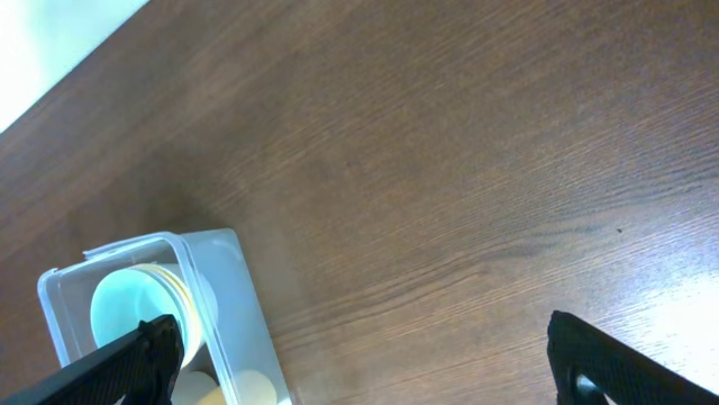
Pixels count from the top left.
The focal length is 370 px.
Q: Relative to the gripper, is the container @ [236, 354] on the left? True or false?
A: true
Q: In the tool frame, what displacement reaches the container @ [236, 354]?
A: left: 11.1 cm, down: 19.4 cm, forward: 17.1 cm
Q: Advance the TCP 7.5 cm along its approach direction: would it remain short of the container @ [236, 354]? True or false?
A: true
